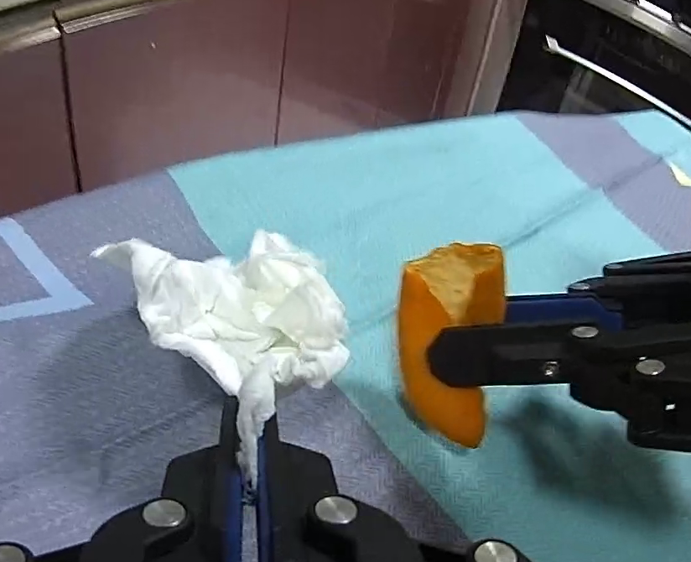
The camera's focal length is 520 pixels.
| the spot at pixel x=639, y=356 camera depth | 114 millimetres |
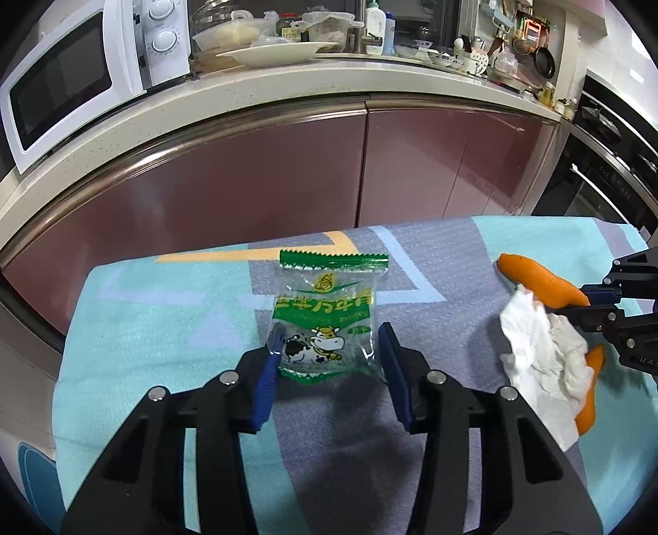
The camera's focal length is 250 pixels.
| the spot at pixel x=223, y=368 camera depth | 112 millimetres |
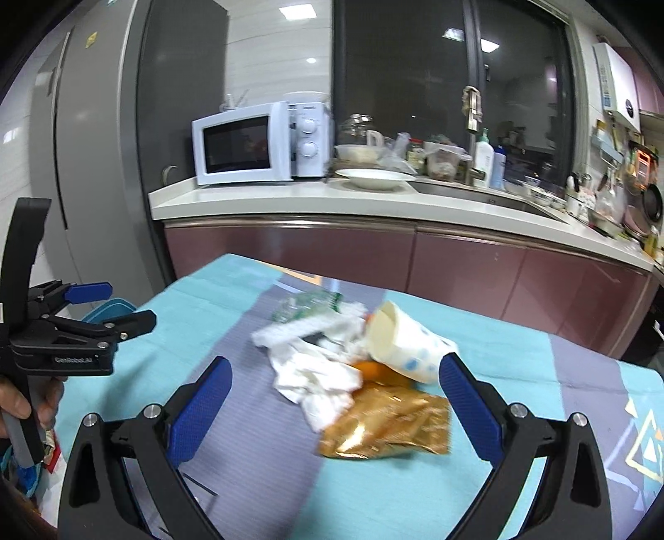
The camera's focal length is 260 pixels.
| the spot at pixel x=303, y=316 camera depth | 259 millimetres |
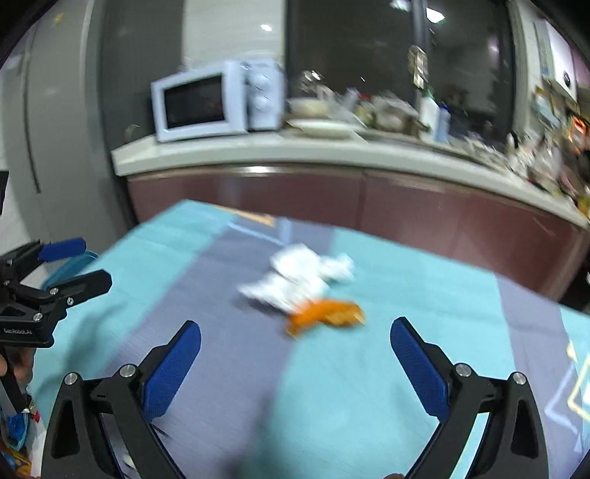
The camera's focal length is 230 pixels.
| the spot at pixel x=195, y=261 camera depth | 292 millimetres |
